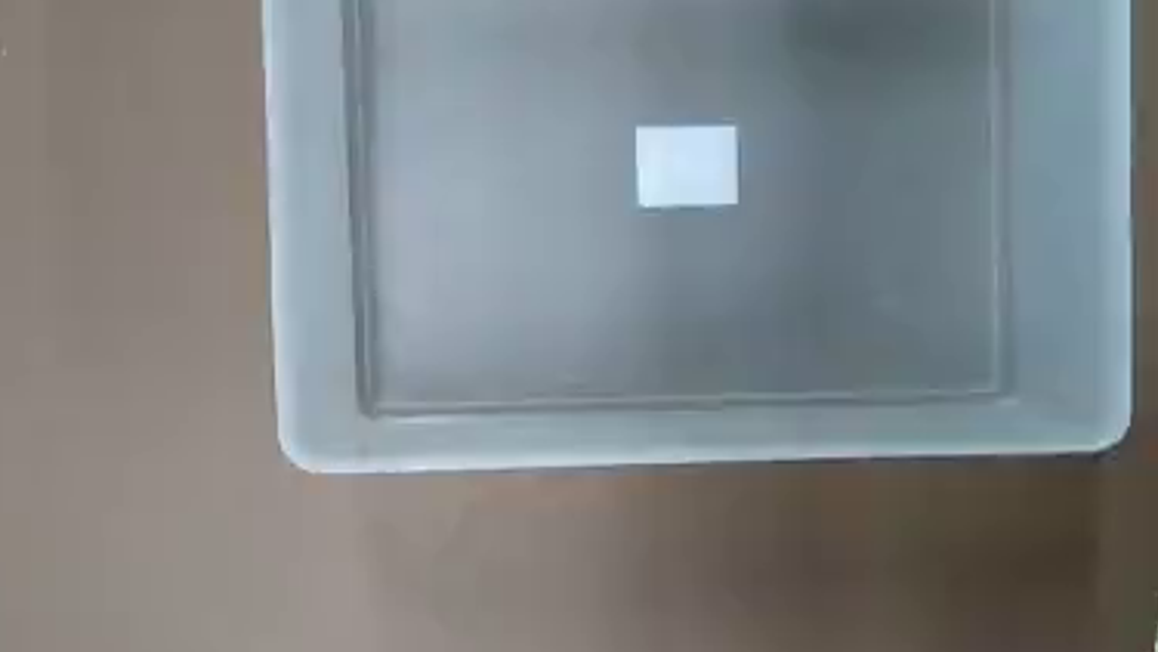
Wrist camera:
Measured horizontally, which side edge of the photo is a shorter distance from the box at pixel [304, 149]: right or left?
Left

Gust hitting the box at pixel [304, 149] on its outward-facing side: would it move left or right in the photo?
Right

